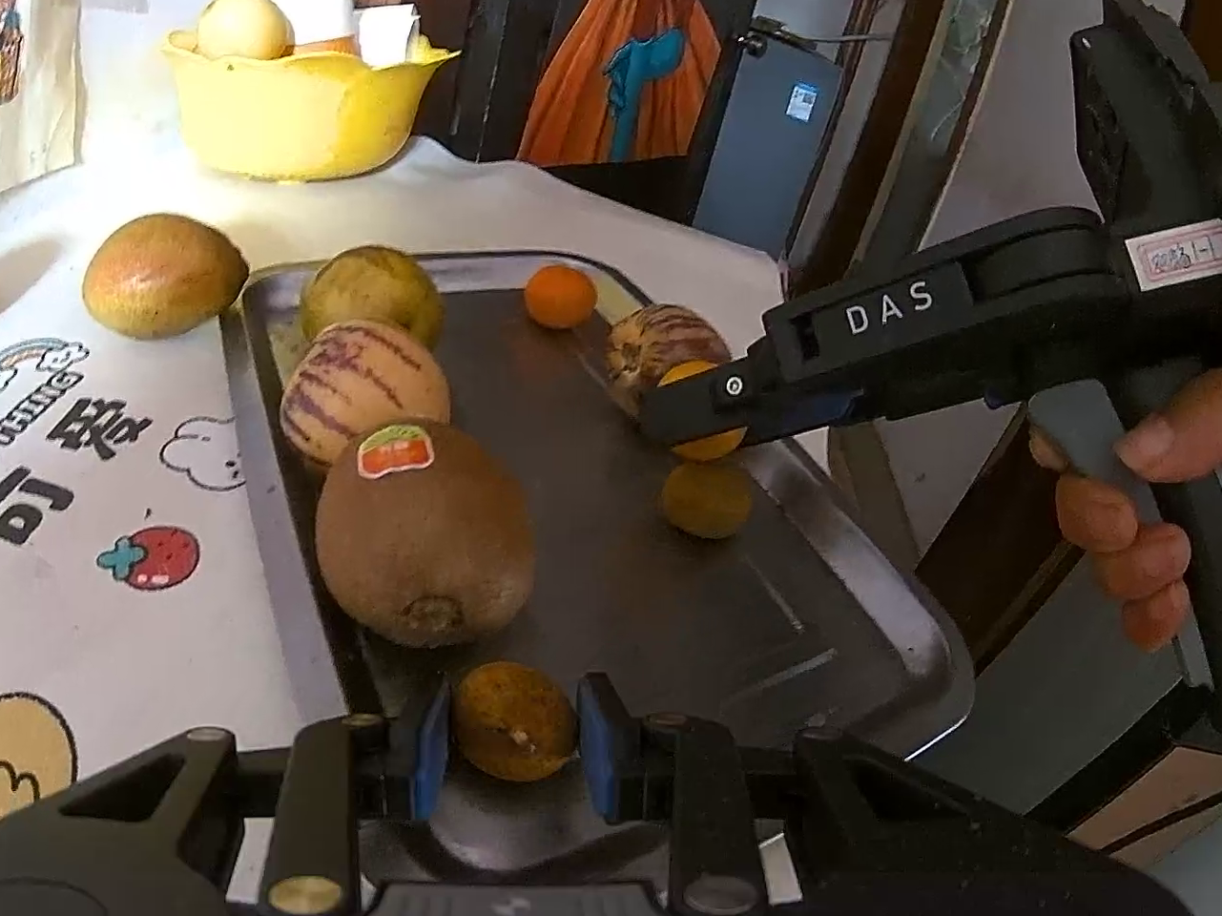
**A point further along the ray from the striped pale fruit at (361,375) past the orange at (562,294) lies on which side of the orange at (562,294), left or right?
[A] left
[B] right**
[B] right

**Which horizontal direction in the image must a gripper holding the orange at (562,294) go to deliver it to the striped pale fruit at (361,375), left or right?
[A] right
[B] left**
[B] left

**Scanning this photo from bottom to top, which do you reach first, the orange at (562,294) or the small brown fruit at (514,720)?
[A] the small brown fruit
[B] the orange**
[A] the small brown fruit

**Suppose a haze effect is added that grows stronger toward the top of the picture; which of the striped pale fruit at (361,375) or the small brown fruit at (514,720) looks hazier?
[A] the striped pale fruit
[B] the small brown fruit**
[A] the striped pale fruit

